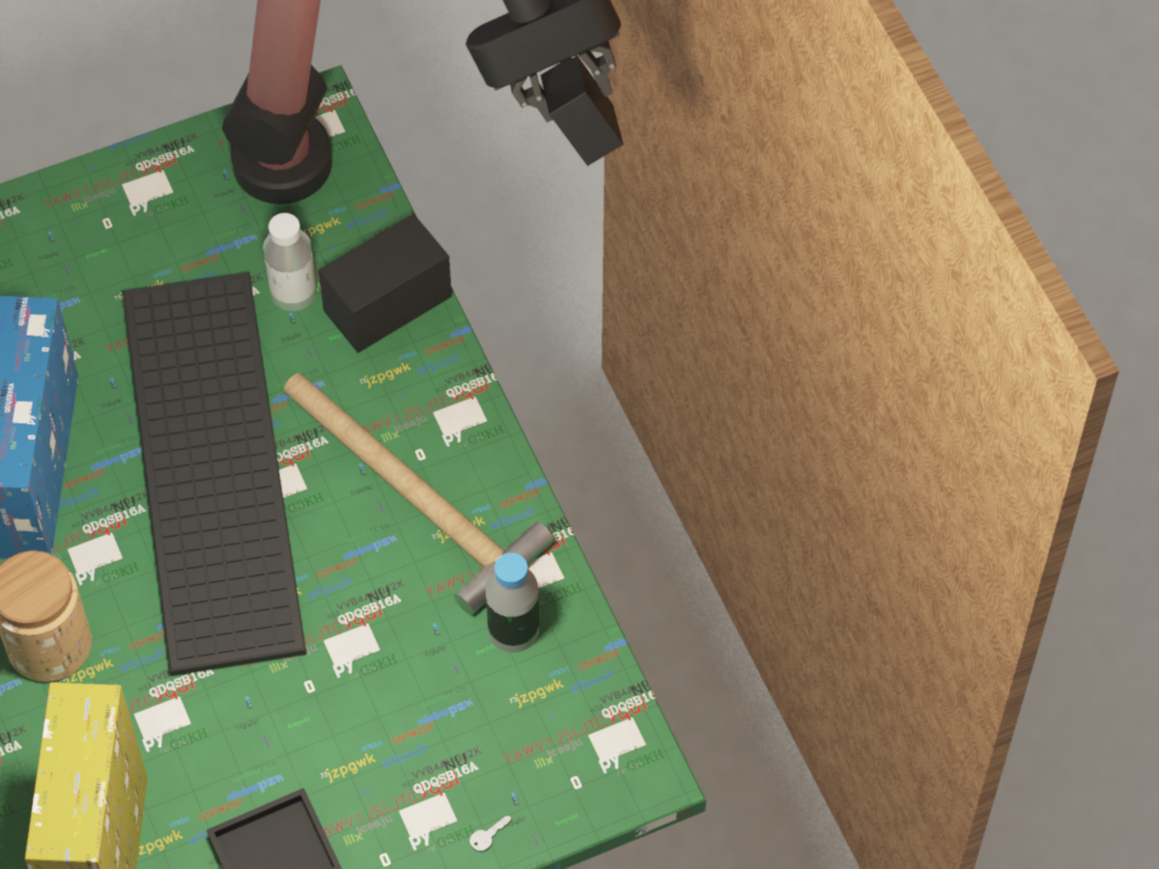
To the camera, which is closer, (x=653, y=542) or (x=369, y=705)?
(x=369, y=705)

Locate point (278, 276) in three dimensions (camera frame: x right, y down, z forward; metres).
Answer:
(-0.300, -0.158, 3.125)

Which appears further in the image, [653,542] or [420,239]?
[653,542]

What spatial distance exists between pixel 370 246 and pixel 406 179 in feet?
3.857

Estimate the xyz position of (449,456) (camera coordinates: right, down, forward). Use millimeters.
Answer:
(-128, 21, 3094)

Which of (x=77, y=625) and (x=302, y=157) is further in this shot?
(x=302, y=157)

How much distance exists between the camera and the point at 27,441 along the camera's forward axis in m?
2.932

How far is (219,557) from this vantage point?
9.902ft

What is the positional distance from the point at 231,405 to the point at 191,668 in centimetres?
28.7

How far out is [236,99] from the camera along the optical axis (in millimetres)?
3158

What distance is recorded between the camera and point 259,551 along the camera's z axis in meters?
3.021

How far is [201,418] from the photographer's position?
3.095 meters

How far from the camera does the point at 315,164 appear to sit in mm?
3226

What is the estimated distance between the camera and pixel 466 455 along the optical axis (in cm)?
309.4

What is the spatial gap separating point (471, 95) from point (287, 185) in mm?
1174

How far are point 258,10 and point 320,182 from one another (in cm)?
27.8

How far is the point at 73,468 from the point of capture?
121.51 inches
